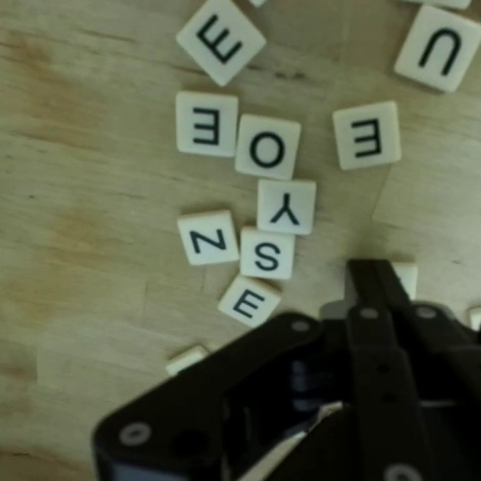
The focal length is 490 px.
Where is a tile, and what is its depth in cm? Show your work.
Position in the image: (444, 37)
Edges: (408, 34), (470, 62)
Apparent size = √((470 - 408)² + (62 - 34)²) = 68 px
Real size ≈ 1.9 cm
Distance = focal length × real size / apparent size = 490 × 1.9 / 68 = 13.7 cm
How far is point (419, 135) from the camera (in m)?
0.150
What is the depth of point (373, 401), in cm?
8.7
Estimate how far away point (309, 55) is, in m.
0.141
